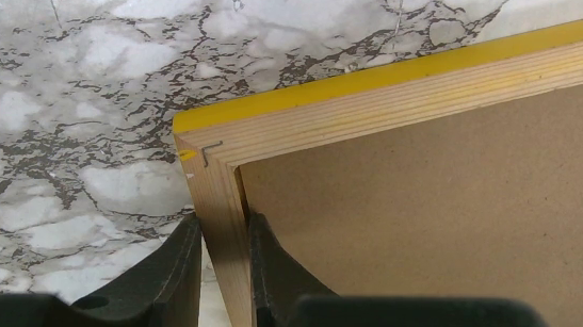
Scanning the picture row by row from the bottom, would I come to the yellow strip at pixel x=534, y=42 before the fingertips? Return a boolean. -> False.
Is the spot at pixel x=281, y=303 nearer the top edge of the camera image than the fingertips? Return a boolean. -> False.
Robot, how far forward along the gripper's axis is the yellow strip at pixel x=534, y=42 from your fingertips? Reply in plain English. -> The along-axis distance from the fingertips to the yellow strip at pixel x=534, y=42 works out to 39 mm.
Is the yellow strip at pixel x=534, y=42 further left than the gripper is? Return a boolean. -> False
